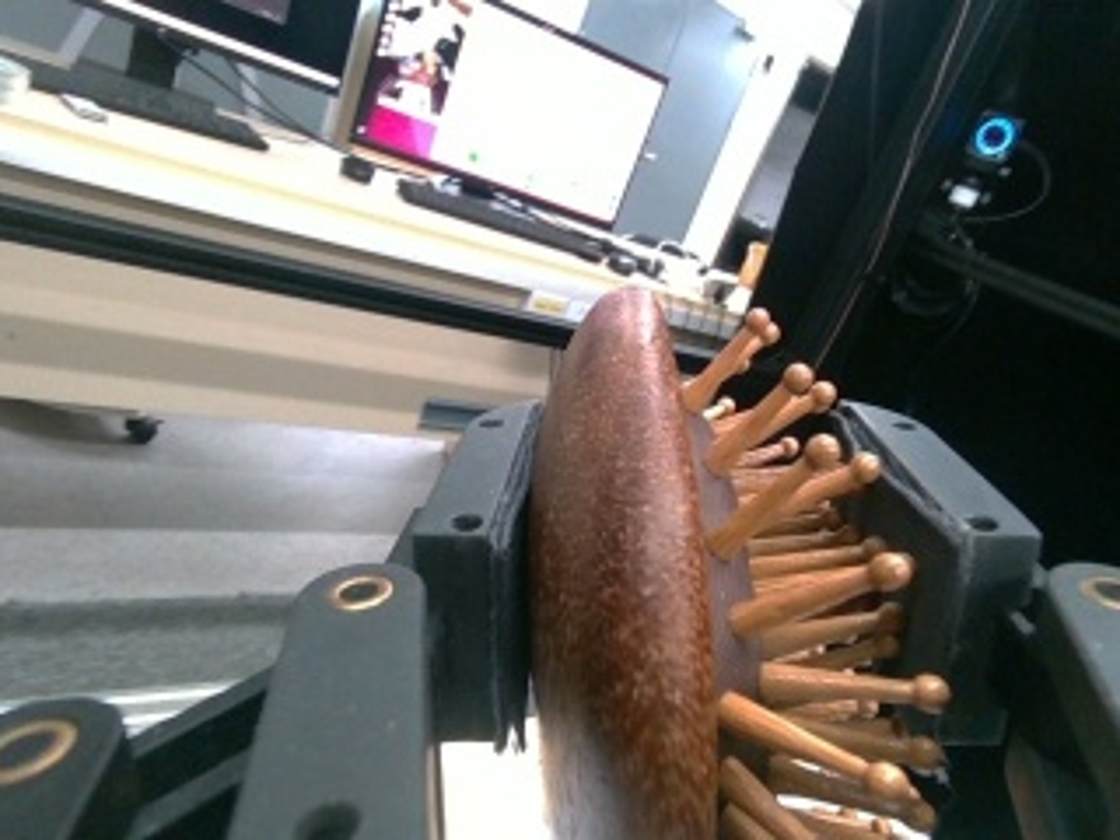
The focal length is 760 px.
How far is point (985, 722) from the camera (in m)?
0.08
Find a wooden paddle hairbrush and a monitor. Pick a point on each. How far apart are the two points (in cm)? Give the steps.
Wooden paddle hairbrush: at (656, 659), depth ≈ 6.9 cm
Monitor: at (502, 103), depth ≈ 155.9 cm
Gap across the image ≈ 71.3 cm
Depth gap = 155.9 − 6.9 = 149.0 cm
Straight-line distance = √(gap across the image² + depth gap²) = √(71.3² + 149.0²) = 165.2 cm
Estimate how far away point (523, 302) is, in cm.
142.3
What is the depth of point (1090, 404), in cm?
118.9
